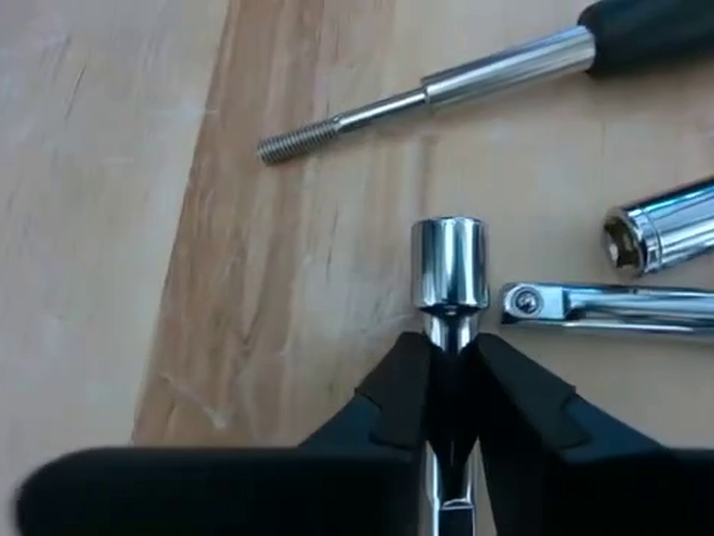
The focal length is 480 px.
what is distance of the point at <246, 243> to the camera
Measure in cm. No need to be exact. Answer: Approximately 9 cm.
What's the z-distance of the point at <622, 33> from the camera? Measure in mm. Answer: 80 mm or so.
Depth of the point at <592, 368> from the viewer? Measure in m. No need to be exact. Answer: Its depth is about 0.08 m.
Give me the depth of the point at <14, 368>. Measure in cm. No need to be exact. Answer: Close to 8 cm.
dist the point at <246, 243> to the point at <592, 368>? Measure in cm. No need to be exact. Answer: They're about 6 cm apart.
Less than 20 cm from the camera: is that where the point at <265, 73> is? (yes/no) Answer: yes
